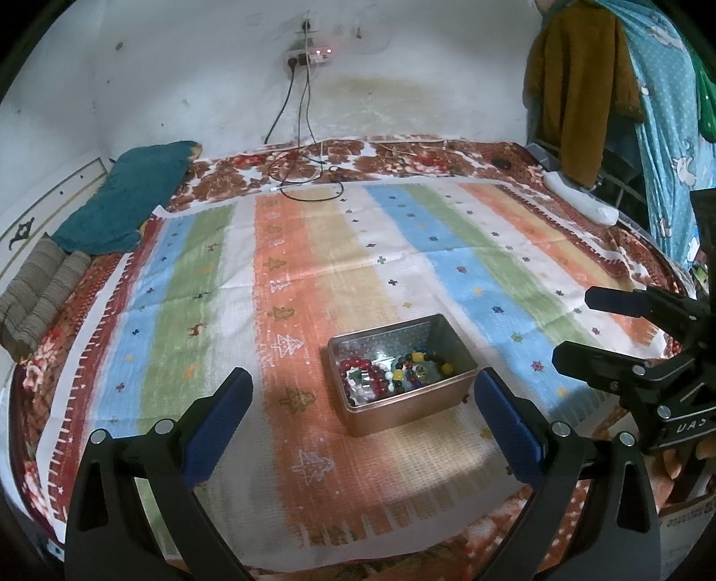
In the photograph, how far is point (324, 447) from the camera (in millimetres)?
250

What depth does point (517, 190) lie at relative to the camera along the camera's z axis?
90.7 centimetres

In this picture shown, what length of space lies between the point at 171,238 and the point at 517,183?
1243 millimetres

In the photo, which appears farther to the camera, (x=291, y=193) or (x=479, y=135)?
(x=479, y=135)

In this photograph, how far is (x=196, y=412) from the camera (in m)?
0.075

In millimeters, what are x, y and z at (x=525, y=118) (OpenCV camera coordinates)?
(879, -956, 1067)

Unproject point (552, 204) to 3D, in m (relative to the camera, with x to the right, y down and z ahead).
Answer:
(0.742, -0.355, 0.844)

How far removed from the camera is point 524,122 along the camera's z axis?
1.083 m

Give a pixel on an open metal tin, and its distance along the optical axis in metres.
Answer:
(402, 416), 0.260 metres

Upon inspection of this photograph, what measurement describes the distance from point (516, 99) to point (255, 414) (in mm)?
1627

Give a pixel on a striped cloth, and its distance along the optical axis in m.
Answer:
(313, 267), 0.484 m

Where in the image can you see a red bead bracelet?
[358,379]

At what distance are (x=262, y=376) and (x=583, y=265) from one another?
75.0 centimetres

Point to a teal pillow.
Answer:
(120, 206)

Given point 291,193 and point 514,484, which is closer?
point 514,484

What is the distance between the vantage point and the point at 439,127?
3.474ft

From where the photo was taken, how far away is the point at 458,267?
19.60 inches

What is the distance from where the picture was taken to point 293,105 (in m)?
0.866

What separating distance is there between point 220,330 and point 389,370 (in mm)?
247

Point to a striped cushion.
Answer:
(40, 286)

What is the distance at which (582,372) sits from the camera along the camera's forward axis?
97mm

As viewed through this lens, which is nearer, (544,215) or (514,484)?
(514,484)
